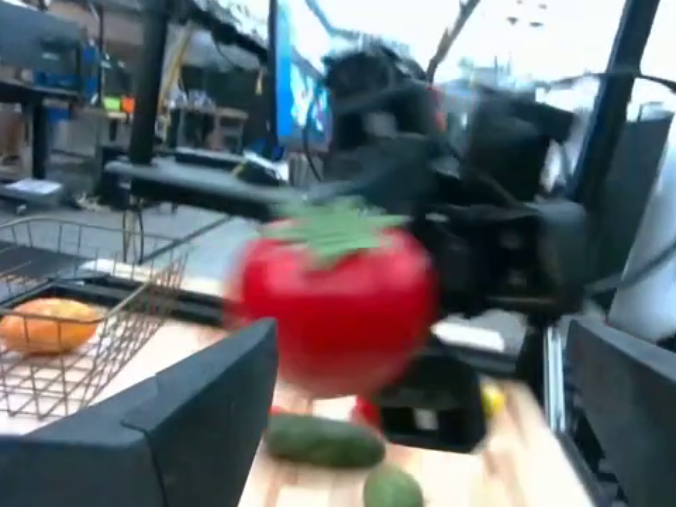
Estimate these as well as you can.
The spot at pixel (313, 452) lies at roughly 44.7cm from the camera.
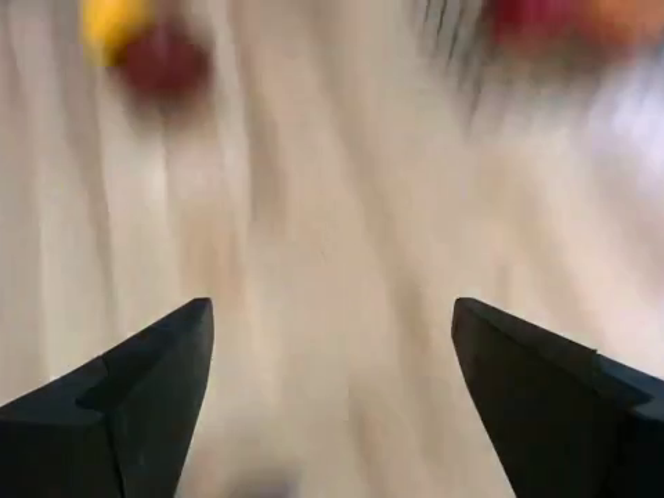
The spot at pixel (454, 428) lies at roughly 28.2cm from the camera.
